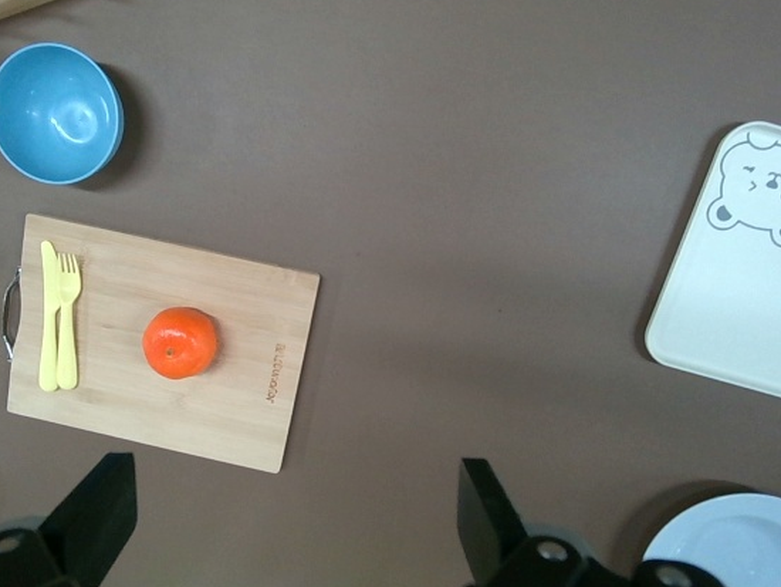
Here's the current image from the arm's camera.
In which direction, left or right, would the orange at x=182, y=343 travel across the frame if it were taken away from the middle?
left
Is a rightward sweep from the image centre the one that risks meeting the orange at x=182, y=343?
no
